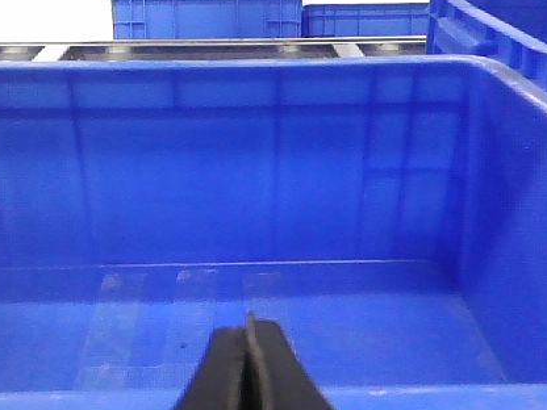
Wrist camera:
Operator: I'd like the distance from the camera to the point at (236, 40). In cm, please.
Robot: 96.7 centimeters
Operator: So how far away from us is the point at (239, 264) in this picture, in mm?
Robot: 476 millimeters
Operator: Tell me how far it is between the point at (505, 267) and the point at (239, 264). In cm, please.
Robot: 18.4 centimeters
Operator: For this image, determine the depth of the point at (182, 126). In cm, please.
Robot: 42.8 centimeters
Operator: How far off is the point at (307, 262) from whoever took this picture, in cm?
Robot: 47.9 centimeters
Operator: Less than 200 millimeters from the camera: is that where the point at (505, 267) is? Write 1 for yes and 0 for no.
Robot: 0
